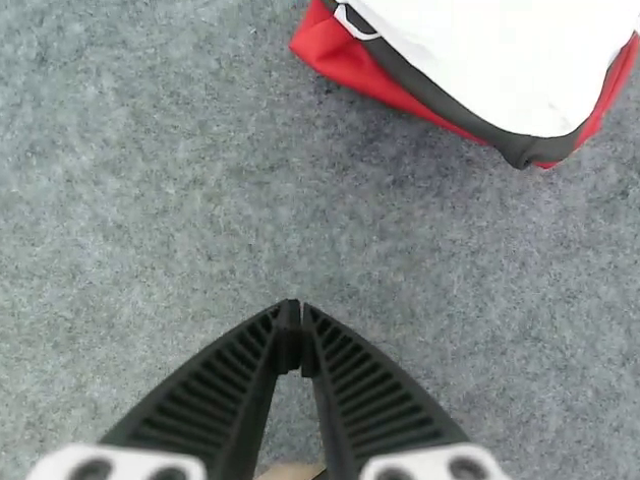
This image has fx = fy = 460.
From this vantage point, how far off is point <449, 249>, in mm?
approximately 227 mm
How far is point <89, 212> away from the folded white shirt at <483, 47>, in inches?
approximately 8.2 in
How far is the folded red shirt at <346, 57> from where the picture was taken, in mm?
approximately 220 mm
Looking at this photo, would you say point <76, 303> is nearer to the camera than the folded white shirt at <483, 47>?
no
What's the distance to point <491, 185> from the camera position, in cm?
approximately 23.0 cm
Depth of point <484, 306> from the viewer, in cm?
approximately 22.1 cm
